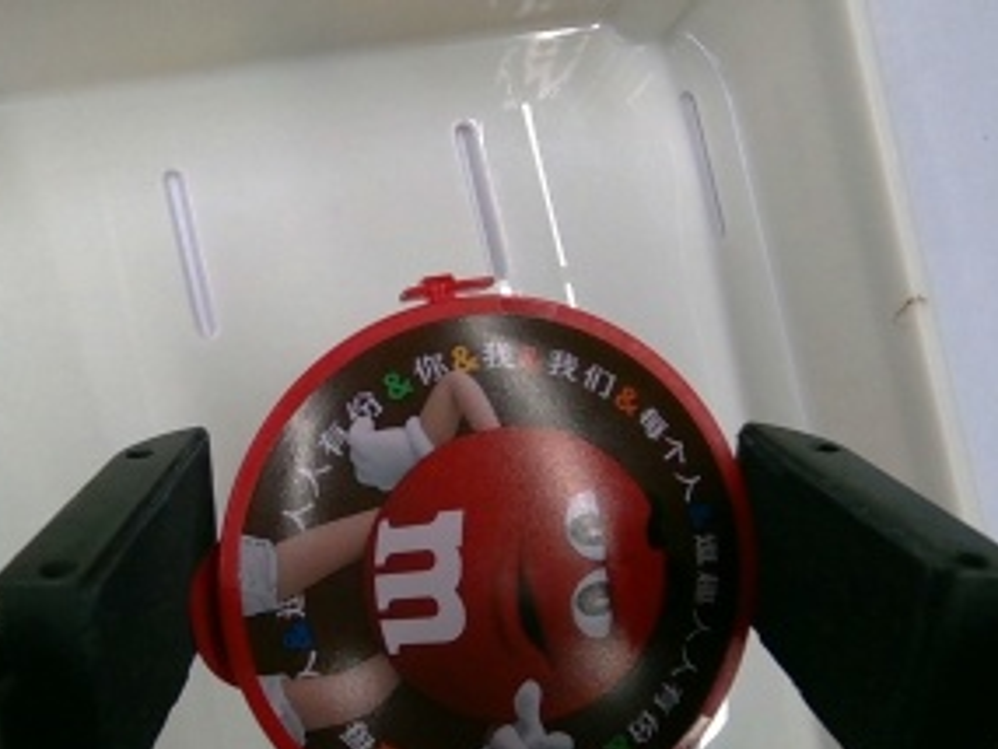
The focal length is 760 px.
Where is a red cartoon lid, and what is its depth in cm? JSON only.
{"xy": [474, 596], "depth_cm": 7.5}
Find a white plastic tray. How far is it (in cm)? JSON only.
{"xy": [47, 215], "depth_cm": 15.4}
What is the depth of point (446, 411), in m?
0.075
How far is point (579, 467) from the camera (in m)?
0.076
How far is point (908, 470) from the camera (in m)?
0.156
